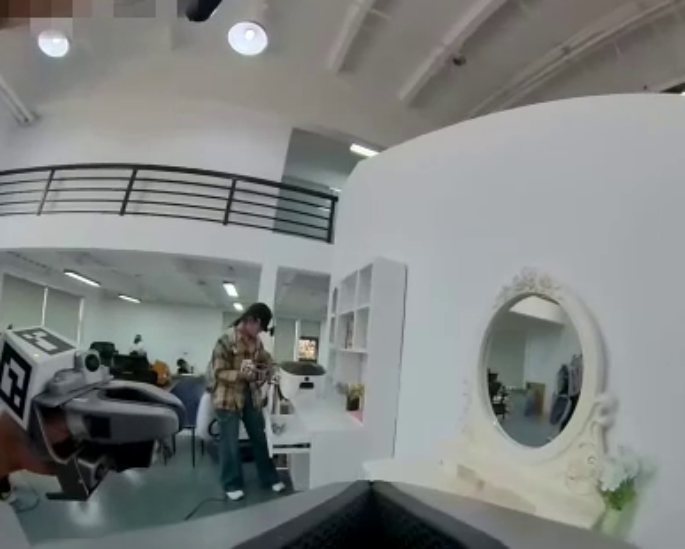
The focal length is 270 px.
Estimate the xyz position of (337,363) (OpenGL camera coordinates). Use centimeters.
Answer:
(-5.7, -78.0, -227.2)

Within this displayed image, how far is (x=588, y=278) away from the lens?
2.229 ft

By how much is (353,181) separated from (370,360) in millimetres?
2714

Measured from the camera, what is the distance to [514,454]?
2.364 feet

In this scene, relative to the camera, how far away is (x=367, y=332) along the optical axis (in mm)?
1764

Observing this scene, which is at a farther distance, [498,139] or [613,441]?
[498,139]

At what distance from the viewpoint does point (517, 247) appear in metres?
1.000

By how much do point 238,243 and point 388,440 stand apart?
311.8 centimetres

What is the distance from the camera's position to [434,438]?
121.1cm

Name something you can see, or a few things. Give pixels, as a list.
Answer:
- oval mirror (535, 362)

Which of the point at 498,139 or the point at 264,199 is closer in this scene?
the point at 498,139

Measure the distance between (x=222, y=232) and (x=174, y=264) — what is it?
980 mm

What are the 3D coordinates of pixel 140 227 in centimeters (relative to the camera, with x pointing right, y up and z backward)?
(-276.6, 76.8, -340.7)

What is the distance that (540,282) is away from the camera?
82.0 centimetres

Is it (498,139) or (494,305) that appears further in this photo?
(498,139)

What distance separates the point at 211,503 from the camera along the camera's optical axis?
1.476 m

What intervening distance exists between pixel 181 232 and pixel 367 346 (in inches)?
124.55

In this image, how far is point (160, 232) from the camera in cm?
345.6
